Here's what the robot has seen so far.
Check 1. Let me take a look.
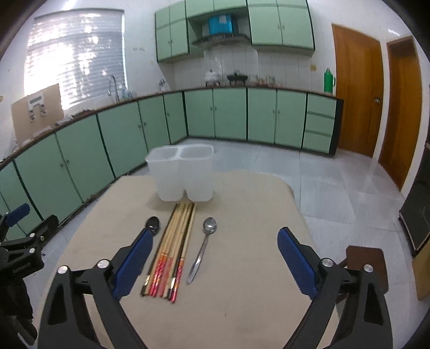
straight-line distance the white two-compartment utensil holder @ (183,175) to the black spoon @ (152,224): 0.128 m.
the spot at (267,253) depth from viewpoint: 0.263 m.
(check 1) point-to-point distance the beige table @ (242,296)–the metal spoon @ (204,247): 0.114 m.
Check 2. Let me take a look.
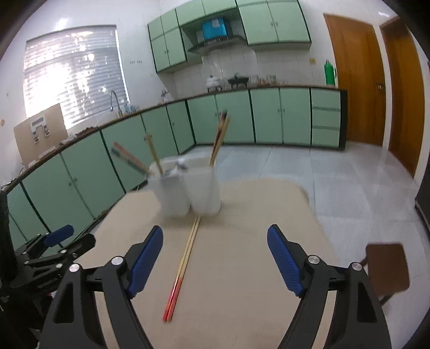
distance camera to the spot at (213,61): 2.117 m.
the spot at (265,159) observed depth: 1.698 m.
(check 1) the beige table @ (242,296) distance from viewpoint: 0.202 m.
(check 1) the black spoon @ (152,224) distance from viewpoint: 0.323 m.
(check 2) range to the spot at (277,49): 1.564 m.
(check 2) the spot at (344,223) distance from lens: 0.776 m.
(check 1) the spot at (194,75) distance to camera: 2.391 m.
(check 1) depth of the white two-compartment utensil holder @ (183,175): 0.362 m.
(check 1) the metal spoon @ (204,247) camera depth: 0.286 m.
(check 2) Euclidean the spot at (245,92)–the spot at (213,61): 0.991 m.
